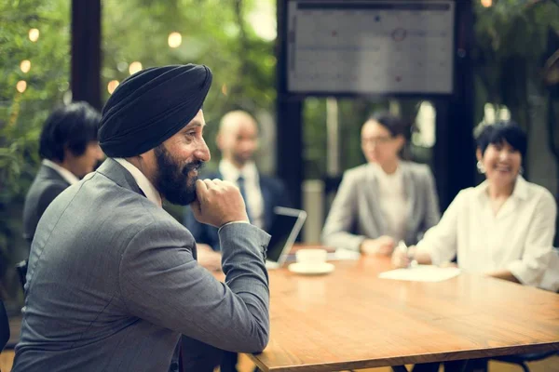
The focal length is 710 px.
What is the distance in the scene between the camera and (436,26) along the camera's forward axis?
14.0 feet

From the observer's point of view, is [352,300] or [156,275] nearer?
[156,275]

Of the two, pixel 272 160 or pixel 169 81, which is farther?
pixel 272 160

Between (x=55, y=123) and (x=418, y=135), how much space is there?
8.71 ft

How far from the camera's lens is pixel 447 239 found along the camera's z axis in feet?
11.0

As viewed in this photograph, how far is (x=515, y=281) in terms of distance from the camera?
299cm

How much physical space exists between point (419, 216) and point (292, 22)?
1386mm

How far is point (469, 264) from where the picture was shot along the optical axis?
10.7ft

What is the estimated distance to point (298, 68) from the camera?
4.28 m

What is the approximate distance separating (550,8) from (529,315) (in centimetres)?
265

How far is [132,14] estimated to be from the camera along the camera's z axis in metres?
4.57

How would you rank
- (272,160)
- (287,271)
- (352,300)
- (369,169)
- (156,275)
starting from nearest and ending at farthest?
(156,275)
(352,300)
(287,271)
(369,169)
(272,160)

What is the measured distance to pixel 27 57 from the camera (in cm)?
396

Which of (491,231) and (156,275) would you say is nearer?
(156,275)

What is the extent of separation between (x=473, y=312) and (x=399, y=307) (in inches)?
9.3

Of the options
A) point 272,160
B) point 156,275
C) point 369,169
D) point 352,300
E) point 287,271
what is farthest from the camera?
point 272,160

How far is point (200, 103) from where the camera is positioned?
1823 millimetres

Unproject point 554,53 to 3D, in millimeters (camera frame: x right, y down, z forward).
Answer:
(1657, -799, 4250)

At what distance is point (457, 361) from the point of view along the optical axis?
225 centimetres

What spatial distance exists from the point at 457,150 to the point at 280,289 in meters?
2.53

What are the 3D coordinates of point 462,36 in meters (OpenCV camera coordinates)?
(1.11, -0.91, 4.30)

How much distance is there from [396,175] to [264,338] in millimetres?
2696

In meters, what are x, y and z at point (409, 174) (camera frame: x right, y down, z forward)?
(0.78, -0.07, 4.24)
